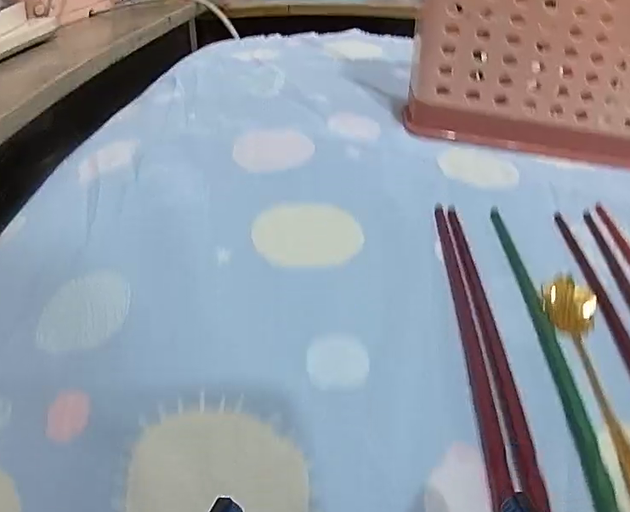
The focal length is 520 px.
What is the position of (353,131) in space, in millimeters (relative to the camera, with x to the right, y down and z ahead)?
(24, -82, 338)

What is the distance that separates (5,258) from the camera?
254mm

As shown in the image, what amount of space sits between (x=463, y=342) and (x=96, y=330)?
0.150m

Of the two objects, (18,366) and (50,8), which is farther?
(50,8)

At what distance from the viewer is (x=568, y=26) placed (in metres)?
0.275

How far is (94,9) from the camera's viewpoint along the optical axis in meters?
0.638

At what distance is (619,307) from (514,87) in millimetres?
164

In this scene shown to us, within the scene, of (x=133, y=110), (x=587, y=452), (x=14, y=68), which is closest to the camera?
(x=587, y=452)

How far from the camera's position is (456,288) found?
217mm

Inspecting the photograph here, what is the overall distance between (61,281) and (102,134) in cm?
16.5

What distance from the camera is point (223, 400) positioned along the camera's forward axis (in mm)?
176

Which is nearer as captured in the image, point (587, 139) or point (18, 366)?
point (18, 366)

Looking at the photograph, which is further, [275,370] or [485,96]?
[485,96]

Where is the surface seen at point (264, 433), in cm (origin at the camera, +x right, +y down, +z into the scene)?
(-1.7, 5.8, 16.5)

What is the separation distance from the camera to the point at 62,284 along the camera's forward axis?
231 mm

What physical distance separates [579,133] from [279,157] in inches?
7.81

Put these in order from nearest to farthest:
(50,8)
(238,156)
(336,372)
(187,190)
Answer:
(336,372) < (187,190) < (238,156) < (50,8)

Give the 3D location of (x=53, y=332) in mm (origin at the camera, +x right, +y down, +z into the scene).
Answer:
(-114, 28, 206)

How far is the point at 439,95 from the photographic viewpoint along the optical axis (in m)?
0.322

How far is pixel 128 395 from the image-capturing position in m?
0.178

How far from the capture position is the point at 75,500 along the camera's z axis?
14.5 centimetres

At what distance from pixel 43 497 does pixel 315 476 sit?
0.094 metres

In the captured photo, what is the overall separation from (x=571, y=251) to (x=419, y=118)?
5.64 inches
